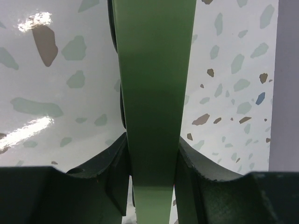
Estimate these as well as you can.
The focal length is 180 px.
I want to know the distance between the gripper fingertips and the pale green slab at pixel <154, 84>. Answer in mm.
75 mm.
